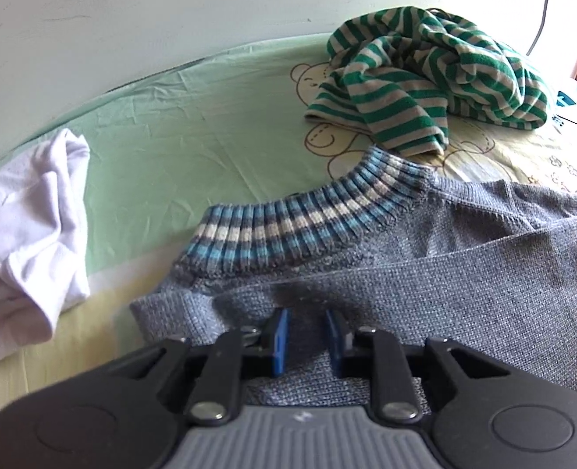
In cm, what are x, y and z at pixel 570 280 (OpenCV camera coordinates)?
(20.0, 3.3, 16.6)

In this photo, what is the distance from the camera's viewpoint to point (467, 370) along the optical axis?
0.231 ft

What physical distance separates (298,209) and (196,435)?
159mm

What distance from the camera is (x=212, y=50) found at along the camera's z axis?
1.216 ft

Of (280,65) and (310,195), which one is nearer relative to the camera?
(310,195)

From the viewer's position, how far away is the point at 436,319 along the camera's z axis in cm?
16.1

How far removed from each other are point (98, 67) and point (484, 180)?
43.6 cm

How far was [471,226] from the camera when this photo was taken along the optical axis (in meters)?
0.197

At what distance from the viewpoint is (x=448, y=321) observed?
0.160 meters

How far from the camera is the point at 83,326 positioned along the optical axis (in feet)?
0.581

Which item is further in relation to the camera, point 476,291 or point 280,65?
point 280,65

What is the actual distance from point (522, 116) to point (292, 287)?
0.303m

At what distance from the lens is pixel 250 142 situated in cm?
27.0

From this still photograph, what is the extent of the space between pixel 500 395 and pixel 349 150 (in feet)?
0.754

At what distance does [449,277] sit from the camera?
176 millimetres

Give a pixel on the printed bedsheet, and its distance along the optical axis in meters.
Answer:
(191,129), 0.289 meters

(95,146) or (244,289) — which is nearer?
(244,289)

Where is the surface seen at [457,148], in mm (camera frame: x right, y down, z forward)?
(151, -78, 260)
